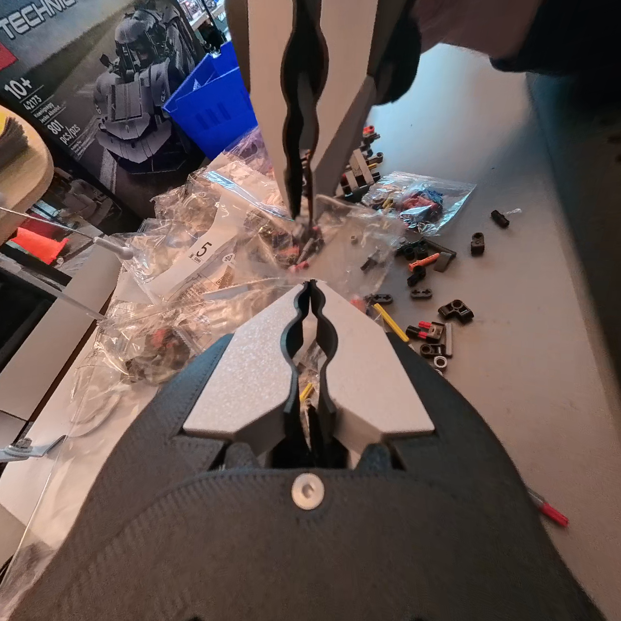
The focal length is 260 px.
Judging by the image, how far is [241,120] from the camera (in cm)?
41.6

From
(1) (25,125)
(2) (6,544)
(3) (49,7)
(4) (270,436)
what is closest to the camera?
(4) (270,436)

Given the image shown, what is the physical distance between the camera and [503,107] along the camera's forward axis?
268mm

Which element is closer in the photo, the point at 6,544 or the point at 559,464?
the point at 559,464

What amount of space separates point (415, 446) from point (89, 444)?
31.2 cm

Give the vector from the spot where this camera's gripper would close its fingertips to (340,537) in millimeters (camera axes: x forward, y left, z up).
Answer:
(-108, -5, -53)

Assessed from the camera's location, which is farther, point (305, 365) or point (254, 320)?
point (305, 365)

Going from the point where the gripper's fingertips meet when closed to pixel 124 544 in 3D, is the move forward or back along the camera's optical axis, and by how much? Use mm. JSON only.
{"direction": "back", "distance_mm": 109}

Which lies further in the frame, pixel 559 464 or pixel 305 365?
pixel 305 365

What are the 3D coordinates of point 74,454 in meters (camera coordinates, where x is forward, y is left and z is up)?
(0.245, 0.222, -0.136)

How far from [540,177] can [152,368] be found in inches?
14.76

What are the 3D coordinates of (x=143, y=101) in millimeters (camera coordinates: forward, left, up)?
(413, 265, 332)

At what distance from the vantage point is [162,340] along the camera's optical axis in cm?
25.4

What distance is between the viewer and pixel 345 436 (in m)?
0.071

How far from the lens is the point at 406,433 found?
0.207 feet

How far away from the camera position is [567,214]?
0.185 meters

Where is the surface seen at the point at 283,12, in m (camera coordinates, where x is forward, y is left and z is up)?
(0.117, 0.012, 0.134)

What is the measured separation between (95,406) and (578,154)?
0.457 metres

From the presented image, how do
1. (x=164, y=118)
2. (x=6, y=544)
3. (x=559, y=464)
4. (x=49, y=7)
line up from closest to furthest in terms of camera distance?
(x=559, y=464), (x=6, y=544), (x=49, y=7), (x=164, y=118)

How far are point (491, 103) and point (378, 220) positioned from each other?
189 millimetres

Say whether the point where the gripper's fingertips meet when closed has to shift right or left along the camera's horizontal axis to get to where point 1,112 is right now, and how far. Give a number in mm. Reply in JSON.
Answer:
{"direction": "left", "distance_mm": 205}

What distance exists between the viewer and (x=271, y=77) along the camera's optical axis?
12.7cm

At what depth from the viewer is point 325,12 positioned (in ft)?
0.365

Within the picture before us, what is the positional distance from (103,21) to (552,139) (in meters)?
0.568

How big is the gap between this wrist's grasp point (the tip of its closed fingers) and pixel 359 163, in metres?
0.190

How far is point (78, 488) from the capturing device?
0.736 ft

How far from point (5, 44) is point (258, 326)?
0.463 metres
